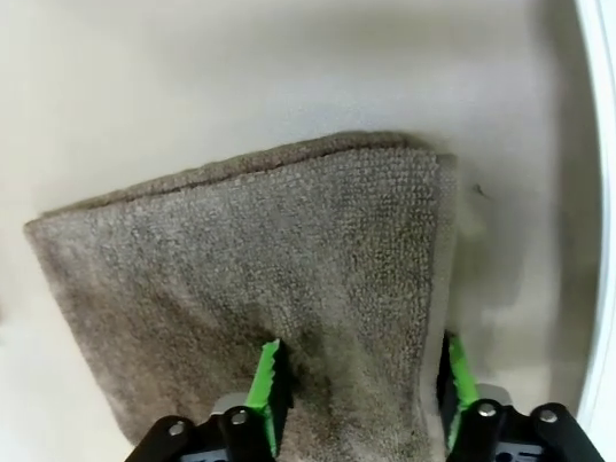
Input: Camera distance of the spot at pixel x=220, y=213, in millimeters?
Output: 131 millimeters
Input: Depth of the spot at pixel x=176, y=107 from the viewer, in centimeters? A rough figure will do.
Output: 13 centimeters
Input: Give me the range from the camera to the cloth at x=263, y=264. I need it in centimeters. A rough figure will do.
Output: 13 centimeters
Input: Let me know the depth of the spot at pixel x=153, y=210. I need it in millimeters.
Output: 136 millimeters
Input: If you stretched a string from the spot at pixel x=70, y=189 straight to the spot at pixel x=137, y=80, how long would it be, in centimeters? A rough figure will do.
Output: 5 centimeters
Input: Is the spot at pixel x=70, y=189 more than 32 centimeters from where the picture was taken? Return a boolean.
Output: false
